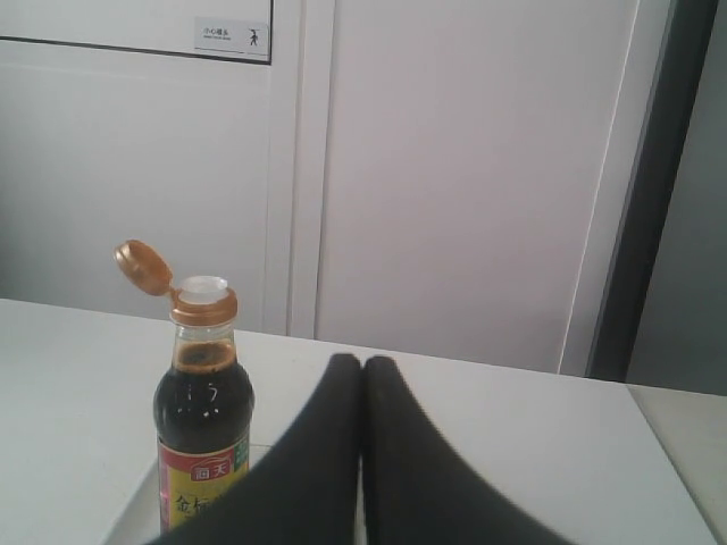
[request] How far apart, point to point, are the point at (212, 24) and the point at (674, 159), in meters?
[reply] Estimated: 0.936 m.
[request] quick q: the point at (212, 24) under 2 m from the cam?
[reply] Yes.
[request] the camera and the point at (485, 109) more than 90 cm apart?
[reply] Yes.
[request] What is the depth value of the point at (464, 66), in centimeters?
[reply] The depth is 111.1 cm.
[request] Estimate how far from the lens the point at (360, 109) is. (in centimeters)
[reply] The point at (360, 109) sits about 116.5 cm away.
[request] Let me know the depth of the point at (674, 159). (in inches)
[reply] Depth: 41.0 in.
